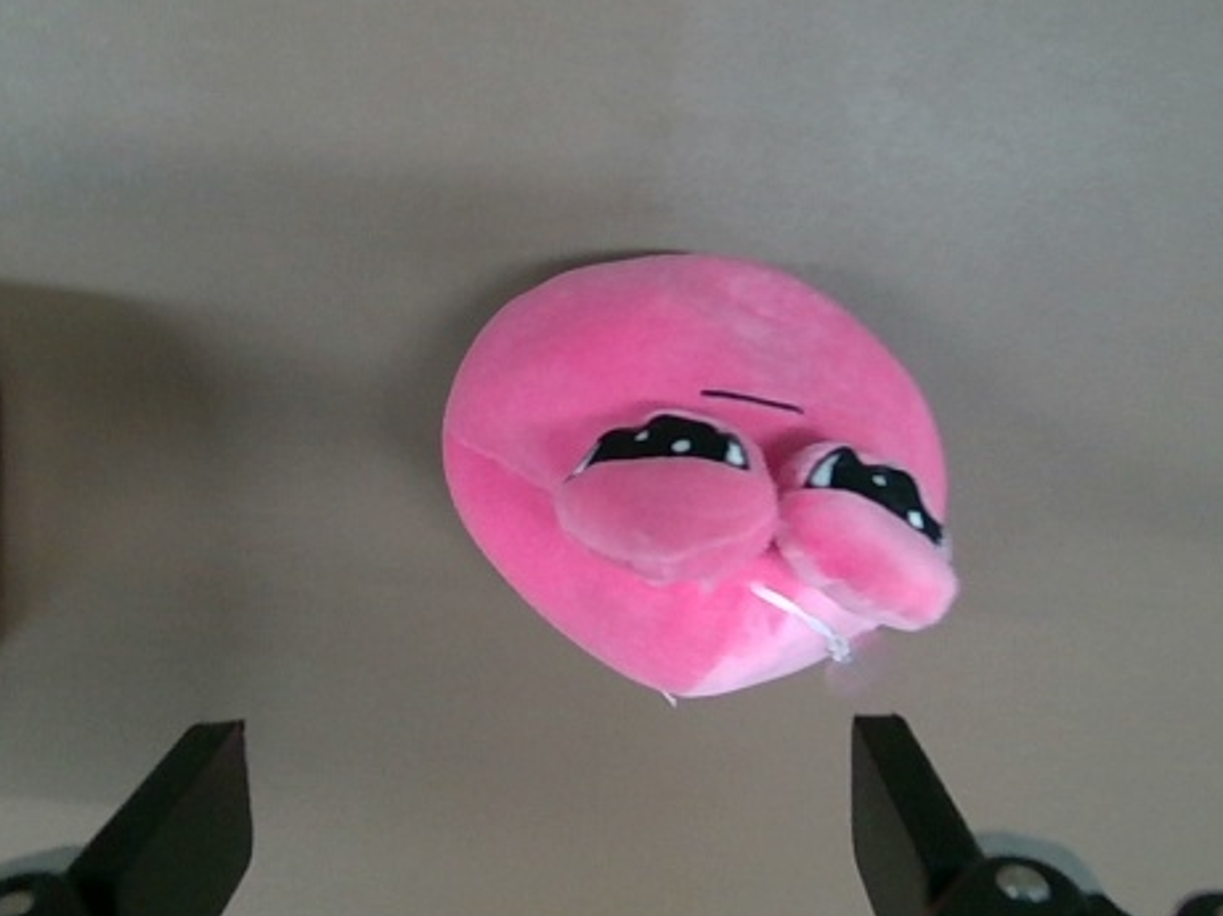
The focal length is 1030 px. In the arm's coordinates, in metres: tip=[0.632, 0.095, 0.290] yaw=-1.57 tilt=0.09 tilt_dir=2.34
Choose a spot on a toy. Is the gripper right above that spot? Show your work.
Toy: at (693, 458)
Where the gripper would land: (600, 519)
Gap right in the picture ≈ 0.025 m
Gap up in the picture ≈ 0.013 m
Picture right, in the arm's axes = (cos(yaw), sin(yaw)) = (cos(-1.57), sin(-1.57)) = (0.001, -1.000)
Picture up, in the arm's axes = (-sin(yaw), cos(yaw)) = (1.000, 0.001)
Move = gap right × picture right + gap up × picture up = 0.025 × (0.001, -1.000) + 0.013 × (1.000, 0.001) = (0.013, -0.025) m
New position = tip + move = (0.632, 0.095) + (0.013, -0.025) = (0.645, 0.070) m
Length of the move = √(0.013² + (-0.025)²) = 0.028 m
Lined up (within 0.02 m)? 0.028 ≥ 0.02, so no
